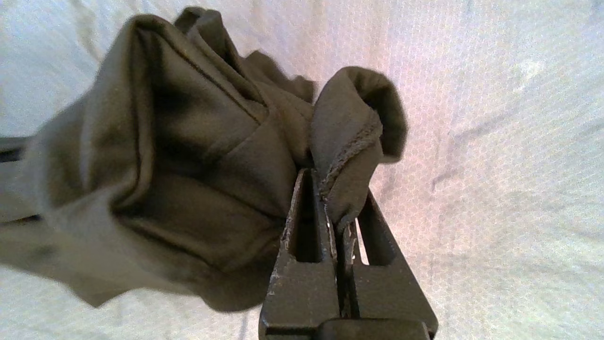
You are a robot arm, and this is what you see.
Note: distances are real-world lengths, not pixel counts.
how far is it the point at <473, 44> to the point at <378, 65>
Spell it out. one hundred three millimetres
Does the point at <440, 272> sit beyond the 550 millimetres mark from the camera? no
What's the camera depth reading for the point at <378, 65>? Spell it out. three hundred twenty millimetres
